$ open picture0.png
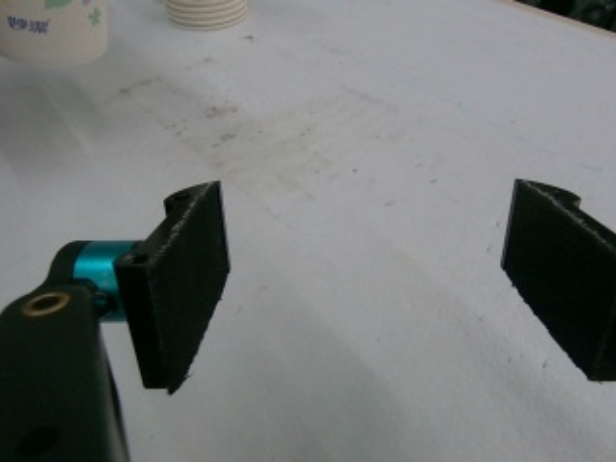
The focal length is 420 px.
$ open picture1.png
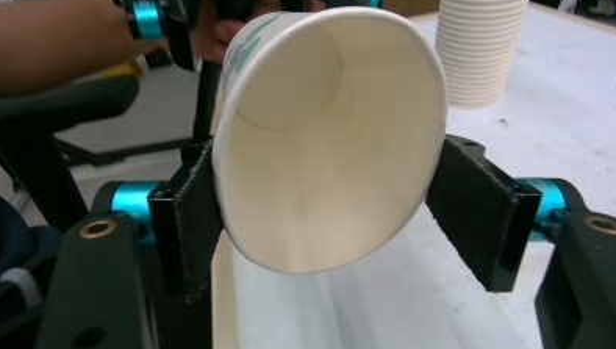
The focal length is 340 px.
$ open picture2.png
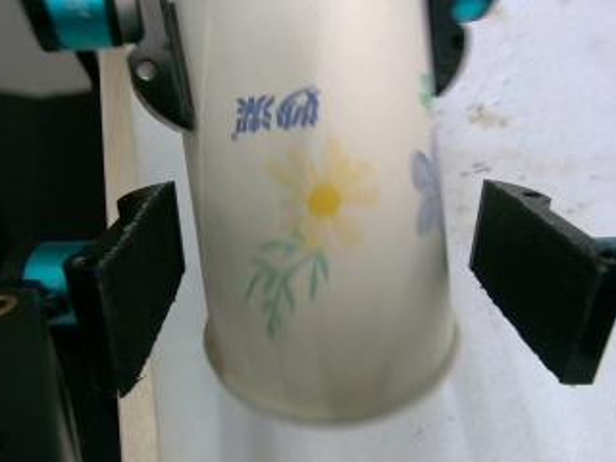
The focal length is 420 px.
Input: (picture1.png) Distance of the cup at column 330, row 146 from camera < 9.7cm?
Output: No
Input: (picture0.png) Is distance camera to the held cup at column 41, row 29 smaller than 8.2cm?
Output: No
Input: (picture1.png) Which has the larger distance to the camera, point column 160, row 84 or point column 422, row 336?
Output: Point column 160, row 84
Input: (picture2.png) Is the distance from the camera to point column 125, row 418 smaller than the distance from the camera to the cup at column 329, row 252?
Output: No
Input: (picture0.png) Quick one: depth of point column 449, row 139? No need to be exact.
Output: 26cm
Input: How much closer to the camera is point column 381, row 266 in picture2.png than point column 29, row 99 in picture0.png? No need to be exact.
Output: 22cm
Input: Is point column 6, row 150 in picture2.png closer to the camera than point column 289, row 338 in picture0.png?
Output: No
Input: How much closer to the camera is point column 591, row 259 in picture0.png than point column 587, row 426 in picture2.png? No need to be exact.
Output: 9cm
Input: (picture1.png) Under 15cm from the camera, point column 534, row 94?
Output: No
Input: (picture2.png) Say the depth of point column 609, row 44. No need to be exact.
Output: 25cm
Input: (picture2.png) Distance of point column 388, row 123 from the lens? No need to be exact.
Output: 7cm
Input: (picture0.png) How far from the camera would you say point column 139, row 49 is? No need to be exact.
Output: 34cm
